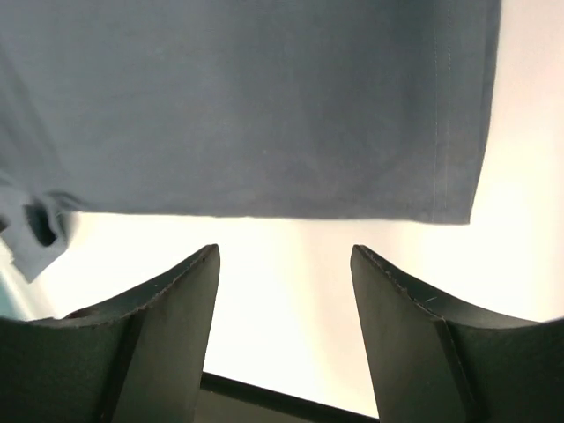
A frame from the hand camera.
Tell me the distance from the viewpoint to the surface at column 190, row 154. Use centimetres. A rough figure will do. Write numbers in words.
twenty-seven centimetres

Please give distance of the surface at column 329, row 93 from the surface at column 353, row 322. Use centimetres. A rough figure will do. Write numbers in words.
eighteen centimetres

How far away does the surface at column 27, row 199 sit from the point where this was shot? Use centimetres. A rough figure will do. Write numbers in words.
thirty-nine centimetres

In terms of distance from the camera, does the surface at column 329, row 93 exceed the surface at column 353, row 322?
no

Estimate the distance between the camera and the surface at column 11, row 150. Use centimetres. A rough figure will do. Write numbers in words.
thirty-six centimetres

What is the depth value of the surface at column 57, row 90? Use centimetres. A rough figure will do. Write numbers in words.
thirty centimetres

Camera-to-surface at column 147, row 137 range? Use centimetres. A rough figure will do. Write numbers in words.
twenty-eight centimetres

